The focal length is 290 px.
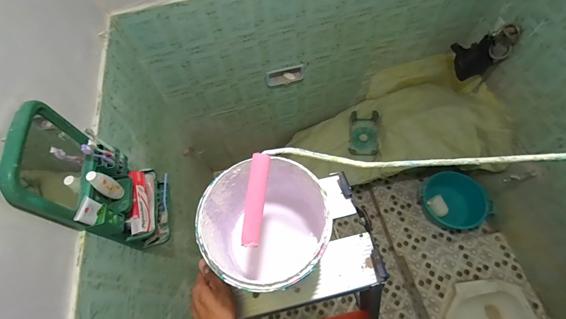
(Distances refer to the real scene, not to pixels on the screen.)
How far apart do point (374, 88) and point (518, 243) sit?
1.394m

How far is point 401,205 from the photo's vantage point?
2.304 metres

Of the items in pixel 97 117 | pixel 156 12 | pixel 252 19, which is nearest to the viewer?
pixel 97 117

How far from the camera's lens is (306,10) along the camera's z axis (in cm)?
144.3

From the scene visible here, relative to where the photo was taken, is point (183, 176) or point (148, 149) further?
point (183, 176)

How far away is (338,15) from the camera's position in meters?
1.542

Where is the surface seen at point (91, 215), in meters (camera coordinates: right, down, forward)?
(-0.501, 0.147, 0.755)

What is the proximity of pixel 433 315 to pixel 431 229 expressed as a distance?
0.647 m

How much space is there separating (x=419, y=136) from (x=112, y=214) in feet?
6.383

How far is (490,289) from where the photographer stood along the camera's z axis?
6.011 feet

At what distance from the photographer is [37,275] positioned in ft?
2.090

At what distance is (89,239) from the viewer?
0.791 m

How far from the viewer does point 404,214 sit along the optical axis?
2.291m

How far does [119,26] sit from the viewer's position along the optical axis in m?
1.260

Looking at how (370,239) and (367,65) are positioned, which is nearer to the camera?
(370,239)

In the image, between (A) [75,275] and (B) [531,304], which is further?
(B) [531,304]

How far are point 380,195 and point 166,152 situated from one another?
1653mm

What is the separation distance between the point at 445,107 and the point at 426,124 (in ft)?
0.520

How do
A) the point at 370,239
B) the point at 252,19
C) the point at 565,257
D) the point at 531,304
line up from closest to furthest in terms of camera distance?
the point at 370,239, the point at 252,19, the point at 565,257, the point at 531,304

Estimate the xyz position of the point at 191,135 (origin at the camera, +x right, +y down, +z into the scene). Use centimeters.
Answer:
(-63.2, -16.7, 199.3)

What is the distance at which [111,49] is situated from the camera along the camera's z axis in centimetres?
117.0

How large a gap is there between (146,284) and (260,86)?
4.117 feet

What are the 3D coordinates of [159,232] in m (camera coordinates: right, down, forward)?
(-0.458, 0.270, 1.066)
